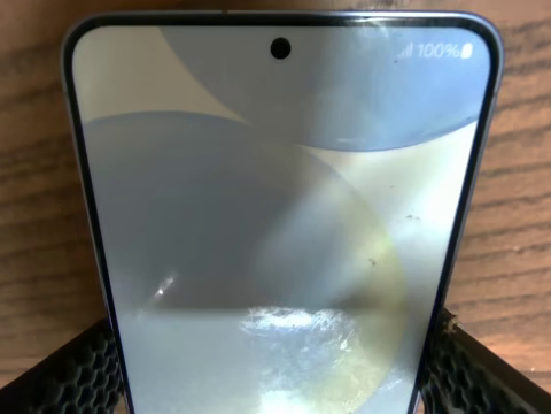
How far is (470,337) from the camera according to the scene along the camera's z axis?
81mm

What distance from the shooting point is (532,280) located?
0.09m

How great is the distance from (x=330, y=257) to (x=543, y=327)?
67 millimetres

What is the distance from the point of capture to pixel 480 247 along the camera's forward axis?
0.09 m

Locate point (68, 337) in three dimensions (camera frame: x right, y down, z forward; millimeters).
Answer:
(-55, 35, 96)

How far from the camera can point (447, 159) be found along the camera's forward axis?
0.227 ft

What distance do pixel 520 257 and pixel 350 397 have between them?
0.05 meters

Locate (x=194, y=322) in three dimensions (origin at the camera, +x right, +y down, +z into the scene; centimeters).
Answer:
(-1.8, 2.6, 8.4)

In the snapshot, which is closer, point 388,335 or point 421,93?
point 421,93

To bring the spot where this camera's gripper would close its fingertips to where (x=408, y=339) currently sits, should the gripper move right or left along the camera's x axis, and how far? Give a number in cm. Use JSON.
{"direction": "right", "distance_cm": 3.7}

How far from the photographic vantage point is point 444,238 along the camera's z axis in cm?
7.6

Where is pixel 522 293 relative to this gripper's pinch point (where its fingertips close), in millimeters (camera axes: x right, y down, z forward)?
(68, -12, 1)

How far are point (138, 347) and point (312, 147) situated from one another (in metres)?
0.06

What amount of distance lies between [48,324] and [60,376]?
3.5cm

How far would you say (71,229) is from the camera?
83 mm

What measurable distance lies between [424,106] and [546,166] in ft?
0.12

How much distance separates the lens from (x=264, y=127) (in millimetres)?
65

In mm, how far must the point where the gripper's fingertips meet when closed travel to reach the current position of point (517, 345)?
71

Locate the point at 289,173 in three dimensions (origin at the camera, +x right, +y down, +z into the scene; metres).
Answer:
(0.003, -0.006, 0.069)

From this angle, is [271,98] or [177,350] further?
[177,350]

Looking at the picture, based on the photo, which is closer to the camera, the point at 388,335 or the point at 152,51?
the point at 152,51

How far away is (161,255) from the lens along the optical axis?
0.07 m

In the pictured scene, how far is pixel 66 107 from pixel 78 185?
0.66 inches

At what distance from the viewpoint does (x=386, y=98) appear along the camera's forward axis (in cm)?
6.4
